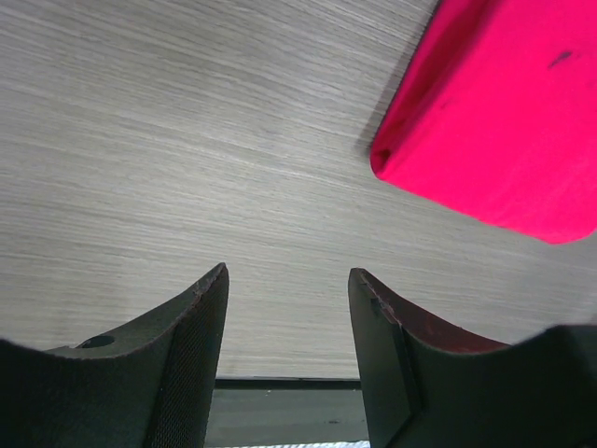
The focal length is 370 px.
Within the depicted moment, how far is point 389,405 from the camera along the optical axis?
0.285ft

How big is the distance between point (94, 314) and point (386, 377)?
0.269 meters

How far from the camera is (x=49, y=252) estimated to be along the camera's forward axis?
248 millimetres

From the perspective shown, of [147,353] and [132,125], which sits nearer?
[147,353]

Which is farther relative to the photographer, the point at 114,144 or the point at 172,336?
the point at 114,144

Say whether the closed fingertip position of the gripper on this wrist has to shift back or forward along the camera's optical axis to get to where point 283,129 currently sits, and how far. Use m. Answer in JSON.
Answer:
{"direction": "forward", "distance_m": 0.091}

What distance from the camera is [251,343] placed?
0.347m

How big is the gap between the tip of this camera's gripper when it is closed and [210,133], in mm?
124

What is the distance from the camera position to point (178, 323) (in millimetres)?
85

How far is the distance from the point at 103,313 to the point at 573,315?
540 mm

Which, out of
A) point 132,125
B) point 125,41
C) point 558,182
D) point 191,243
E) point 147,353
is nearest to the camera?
point 147,353

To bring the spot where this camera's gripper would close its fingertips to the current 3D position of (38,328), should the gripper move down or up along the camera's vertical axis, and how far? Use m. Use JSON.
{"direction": "down", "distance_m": 0.060}

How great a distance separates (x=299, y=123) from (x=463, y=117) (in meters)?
0.110

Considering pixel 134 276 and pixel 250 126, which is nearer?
pixel 250 126

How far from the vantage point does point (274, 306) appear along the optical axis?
0.327m

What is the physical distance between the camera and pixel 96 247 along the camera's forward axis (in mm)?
254

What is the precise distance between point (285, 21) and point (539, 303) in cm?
42.4

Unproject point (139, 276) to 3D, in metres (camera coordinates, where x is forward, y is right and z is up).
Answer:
(0.276, -0.121, -0.038)

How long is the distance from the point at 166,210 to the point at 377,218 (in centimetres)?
16.3

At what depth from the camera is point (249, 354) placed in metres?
0.354

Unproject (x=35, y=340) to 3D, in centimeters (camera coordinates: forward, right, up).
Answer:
(28.4, -20.7, -8.9)

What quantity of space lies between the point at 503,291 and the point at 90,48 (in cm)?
42.8

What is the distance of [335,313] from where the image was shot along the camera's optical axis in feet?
1.153

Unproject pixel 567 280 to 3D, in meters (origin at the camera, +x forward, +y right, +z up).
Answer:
(0.419, 0.311, -0.063)

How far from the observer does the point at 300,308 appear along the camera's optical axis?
1.105ft

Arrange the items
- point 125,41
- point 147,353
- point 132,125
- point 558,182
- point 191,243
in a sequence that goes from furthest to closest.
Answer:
point 558,182 > point 191,243 > point 132,125 > point 125,41 > point 147,353

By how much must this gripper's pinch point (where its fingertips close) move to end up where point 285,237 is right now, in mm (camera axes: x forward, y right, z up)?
(139, -7, 9)
